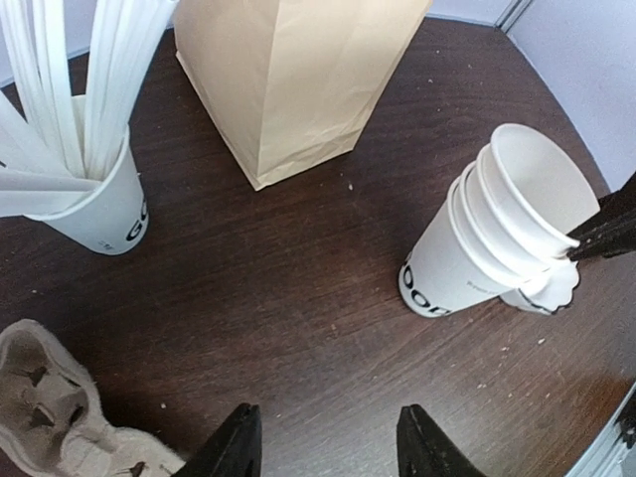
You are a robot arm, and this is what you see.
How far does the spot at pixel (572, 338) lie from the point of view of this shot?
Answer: The camera is 33.0 centimetres from the spot at pixel (572, 338).
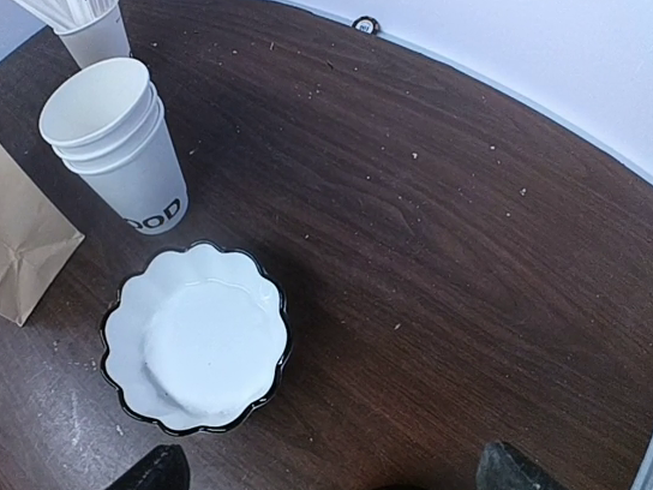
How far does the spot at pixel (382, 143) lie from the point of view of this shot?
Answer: The camera is 39.3 centimetres from the spot at pixel (382, 143).
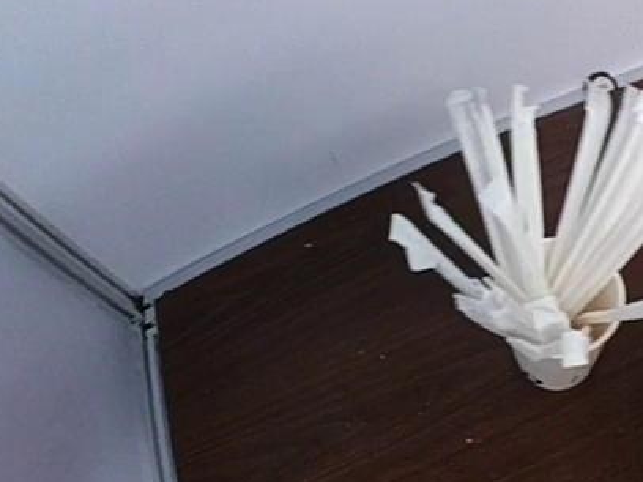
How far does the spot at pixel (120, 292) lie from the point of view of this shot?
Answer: The camera is 62.6 centimetres from the spot at pixel (120, 292).
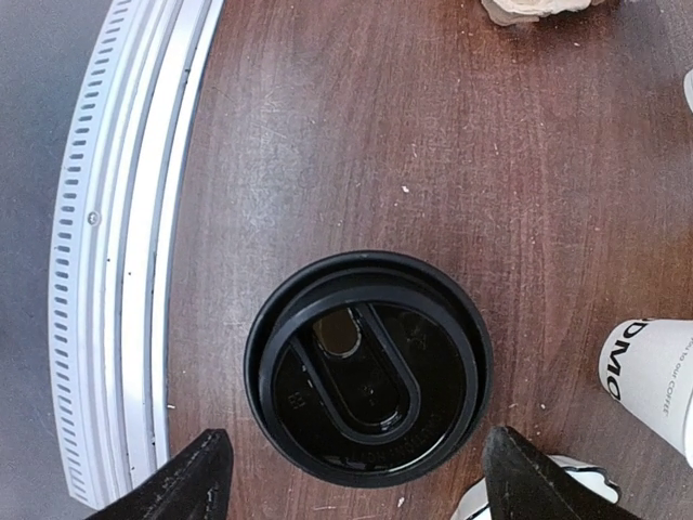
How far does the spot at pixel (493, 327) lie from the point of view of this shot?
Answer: The camera is 22.7 centimetres from the spot at pixel (493, 327).
